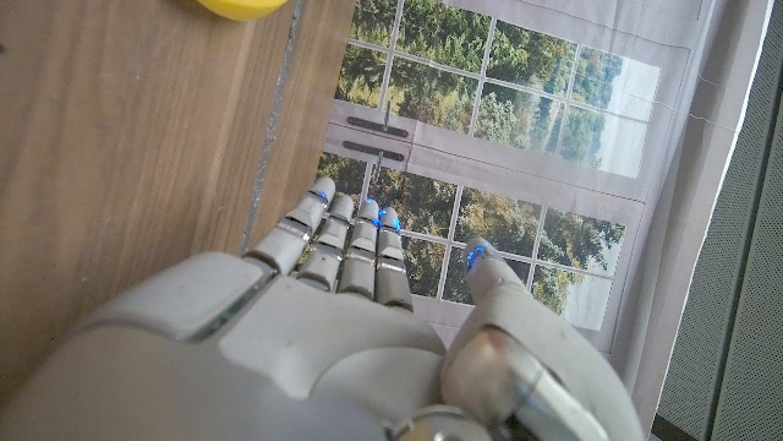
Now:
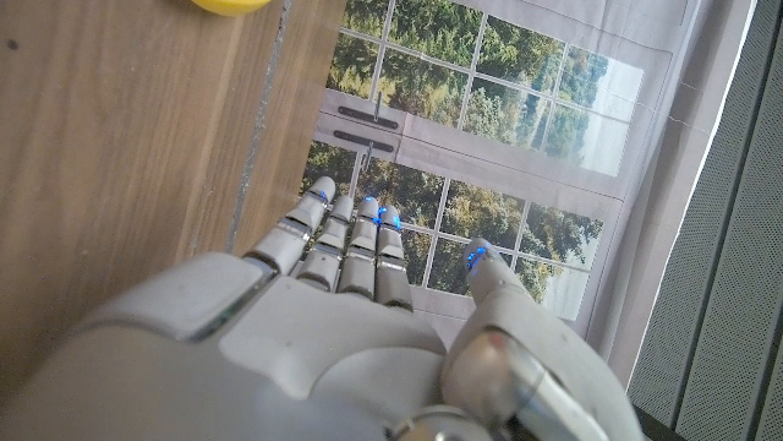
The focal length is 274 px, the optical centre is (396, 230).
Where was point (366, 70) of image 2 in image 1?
[374, 79]
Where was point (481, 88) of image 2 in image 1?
[492, 93]
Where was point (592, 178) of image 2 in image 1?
[611, 180]
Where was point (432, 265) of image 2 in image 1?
[446, 275]
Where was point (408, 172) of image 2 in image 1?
[419, 180]
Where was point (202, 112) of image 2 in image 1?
[211, 123]
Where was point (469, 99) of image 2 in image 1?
[479, 105]
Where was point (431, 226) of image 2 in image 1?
[444, 235]
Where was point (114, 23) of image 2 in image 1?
[116, 27]
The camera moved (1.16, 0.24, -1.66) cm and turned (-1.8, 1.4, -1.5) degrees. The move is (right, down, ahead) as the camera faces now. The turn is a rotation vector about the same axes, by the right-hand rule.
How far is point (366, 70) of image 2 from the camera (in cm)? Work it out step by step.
Match in image 1: (374, 79)
Lens distortion: small, but non-square pixels can throw off triangulation
Estimated depth ≈ 56.5 cm
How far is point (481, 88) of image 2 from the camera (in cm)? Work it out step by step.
Match in image 1: (492, 93)
Lens distortion: small, but non-square pixels can throw off triangulation
Estimated depth ≈ 59.7 cm
